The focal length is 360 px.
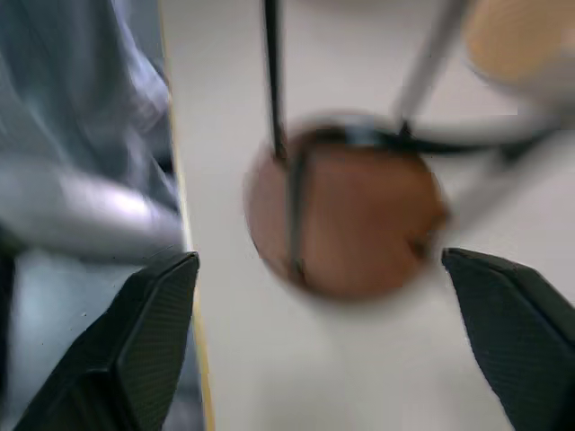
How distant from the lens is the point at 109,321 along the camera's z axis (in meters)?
0.06

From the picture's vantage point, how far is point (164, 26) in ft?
0.82

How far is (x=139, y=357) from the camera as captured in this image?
0.207 ft

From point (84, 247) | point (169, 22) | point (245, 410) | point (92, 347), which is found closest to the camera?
point (92, 347)

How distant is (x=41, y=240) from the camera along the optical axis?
297mm

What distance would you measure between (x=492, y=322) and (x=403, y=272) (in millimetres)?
110

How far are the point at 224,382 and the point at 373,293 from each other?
0.283 feet

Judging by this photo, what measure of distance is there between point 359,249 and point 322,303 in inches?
1.36

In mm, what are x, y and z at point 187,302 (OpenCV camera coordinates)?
(-24, 22, 90)

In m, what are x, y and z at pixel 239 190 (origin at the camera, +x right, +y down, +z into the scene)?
(-0.025, -0.015, 0.205)

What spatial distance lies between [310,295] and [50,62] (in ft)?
1.79

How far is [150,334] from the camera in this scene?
0.219ft

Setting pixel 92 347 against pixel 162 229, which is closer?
pixel 92 347

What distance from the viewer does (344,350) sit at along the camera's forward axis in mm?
175

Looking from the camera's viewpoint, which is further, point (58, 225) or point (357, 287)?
point (58, 225)

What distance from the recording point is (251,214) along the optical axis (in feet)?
0.65

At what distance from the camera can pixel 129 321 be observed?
64mm
